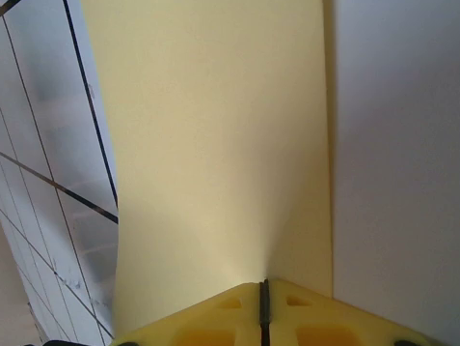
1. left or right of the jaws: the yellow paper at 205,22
left
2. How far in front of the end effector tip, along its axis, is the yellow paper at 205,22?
0.7 in
